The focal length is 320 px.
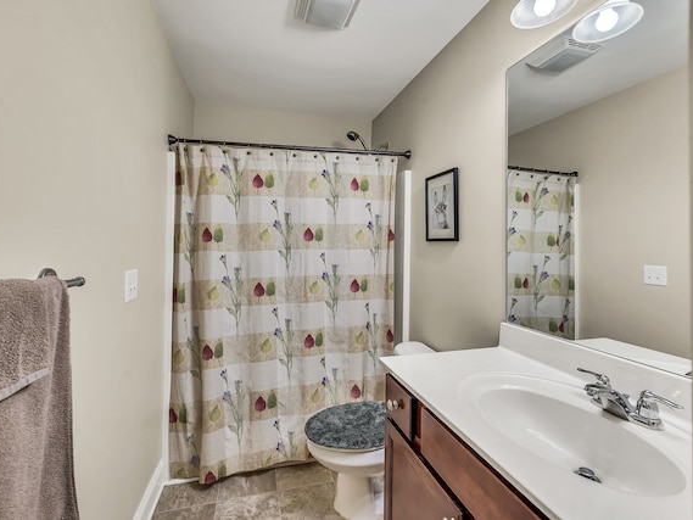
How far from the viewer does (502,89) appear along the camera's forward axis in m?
1.35

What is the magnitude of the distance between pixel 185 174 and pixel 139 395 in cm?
110

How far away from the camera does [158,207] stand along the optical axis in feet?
5.13

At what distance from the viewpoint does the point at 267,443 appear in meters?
1.84

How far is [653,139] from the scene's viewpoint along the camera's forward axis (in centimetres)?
90

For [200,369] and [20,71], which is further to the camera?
[200,369]

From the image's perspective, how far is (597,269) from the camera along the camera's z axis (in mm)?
1050

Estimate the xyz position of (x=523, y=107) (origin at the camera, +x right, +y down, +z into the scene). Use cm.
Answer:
(68, -59, 127)

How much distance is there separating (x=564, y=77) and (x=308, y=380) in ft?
6.08

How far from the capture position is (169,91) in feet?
5.52

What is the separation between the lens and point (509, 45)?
1.32 m

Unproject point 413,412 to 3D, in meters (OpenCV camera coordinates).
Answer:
(0.20, 0.47, 1.00)

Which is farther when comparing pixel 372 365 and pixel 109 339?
pixel 372 365

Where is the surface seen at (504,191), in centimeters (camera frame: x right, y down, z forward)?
(64, -28, 134)

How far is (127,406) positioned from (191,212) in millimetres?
968

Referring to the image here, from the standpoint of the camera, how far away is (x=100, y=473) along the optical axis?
1041mm

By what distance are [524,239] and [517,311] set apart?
29 centimetres

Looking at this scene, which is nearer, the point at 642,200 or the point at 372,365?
the point at 642,200

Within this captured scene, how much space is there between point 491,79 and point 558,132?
43 cm

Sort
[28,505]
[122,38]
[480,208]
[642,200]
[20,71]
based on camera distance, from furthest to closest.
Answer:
[480,208], [122,38], [642,200], [20,71], [28,505]

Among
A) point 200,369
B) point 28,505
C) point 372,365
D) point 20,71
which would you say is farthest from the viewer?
point 372,365

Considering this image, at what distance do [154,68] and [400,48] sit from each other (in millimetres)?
1223

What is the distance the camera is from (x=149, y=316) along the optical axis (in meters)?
1.45
